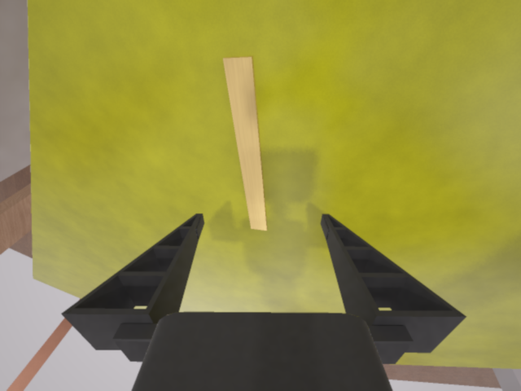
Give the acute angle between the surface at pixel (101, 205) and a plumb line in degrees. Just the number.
90

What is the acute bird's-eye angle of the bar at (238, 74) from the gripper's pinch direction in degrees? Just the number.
86

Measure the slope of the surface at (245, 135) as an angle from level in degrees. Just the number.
0

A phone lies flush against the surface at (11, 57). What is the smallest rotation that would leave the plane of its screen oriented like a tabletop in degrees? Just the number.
90

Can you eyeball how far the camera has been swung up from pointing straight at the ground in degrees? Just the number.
45

